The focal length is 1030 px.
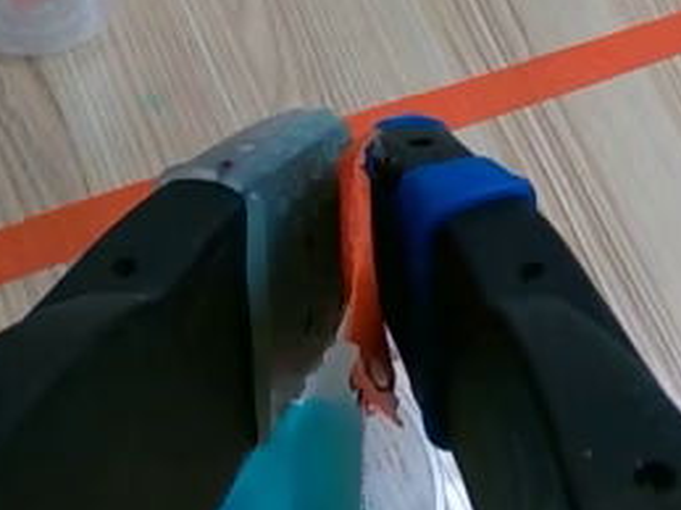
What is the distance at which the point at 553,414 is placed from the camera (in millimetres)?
73

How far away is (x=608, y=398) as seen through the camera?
0.242 feet

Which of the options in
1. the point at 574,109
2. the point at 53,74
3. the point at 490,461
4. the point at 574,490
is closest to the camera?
the point at 574,490

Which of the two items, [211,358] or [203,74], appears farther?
[203,74]

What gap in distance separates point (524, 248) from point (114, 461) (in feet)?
0.130

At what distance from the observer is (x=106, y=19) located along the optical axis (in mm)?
394

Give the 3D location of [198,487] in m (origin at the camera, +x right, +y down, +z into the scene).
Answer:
(-0.013, 0.021, 0.101)

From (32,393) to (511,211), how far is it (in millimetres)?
49

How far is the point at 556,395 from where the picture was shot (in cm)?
7.5

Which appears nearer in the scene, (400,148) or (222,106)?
(400,148)

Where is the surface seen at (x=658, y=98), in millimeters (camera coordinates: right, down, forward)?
(145, -71, 452)

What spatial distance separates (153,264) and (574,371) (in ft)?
0.125

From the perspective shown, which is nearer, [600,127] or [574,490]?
[574,490]

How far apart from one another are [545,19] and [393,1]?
2.81 inches

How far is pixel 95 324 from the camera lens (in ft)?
0.271

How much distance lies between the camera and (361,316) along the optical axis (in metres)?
0.115

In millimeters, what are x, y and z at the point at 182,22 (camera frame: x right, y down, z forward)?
(-63, -94, 416)

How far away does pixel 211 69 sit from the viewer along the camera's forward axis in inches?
16.25

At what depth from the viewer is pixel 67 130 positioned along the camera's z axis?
1.293ft

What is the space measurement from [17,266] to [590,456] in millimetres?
332

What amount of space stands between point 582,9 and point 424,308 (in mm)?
383

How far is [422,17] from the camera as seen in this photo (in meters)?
0.439

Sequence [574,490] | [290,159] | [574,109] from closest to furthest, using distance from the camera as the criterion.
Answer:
[574,490]
[290,159]
[574,109]
